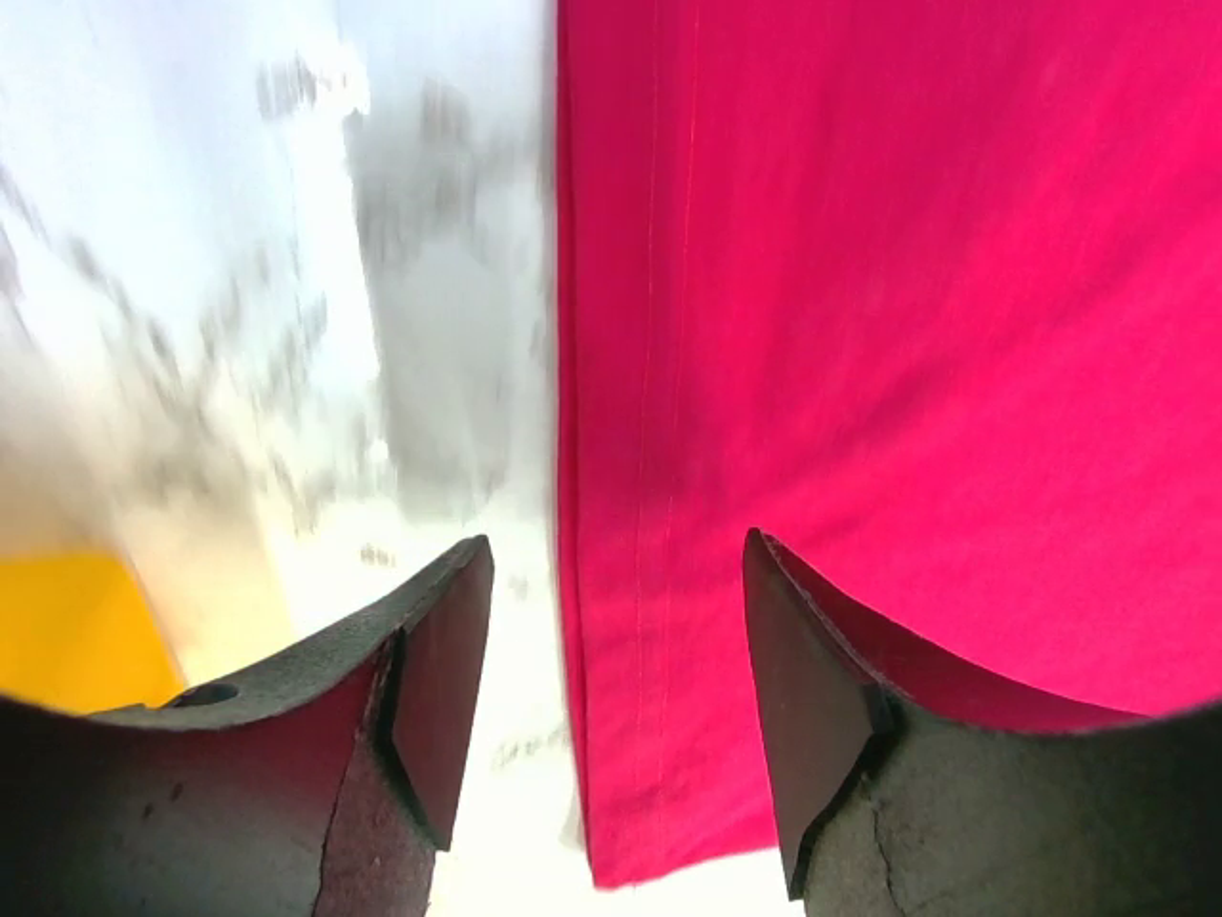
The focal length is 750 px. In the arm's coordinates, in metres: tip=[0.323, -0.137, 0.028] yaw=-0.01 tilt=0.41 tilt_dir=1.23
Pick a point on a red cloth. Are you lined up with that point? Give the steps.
Red cloth: pixel (892, 249)
Spot straight below the gripper: (603, 509)
Offset right in the picture ≈ 0.054 m
Offset up in the picture ≈ 0.055 m
Picture right, in the arm's axes = (cos(yaw), sin(yaw)) = (cos(-0.01), sin(-0.01)) = (1.000, -0.010)
Picture up, in the arm's axes = (-sin(yaw), cos(yaw)) = (0.010, 1.000)
Move = offset right * picture right + offset up * picture up = 0.054 * (1.000, -0.010) + 0.055 * (0.010, 1.000) = (0.055, 0.054) m
Goal = tip + move = (0.323, -0.137) + (0.055, 0.054) = (0.378, -0.083) m
Distance to move = sqrt(0.055^2 + 0.054^2) = 0.077 m
Lined up (within 0.02 m)? 0.077 >= 0.02, so no
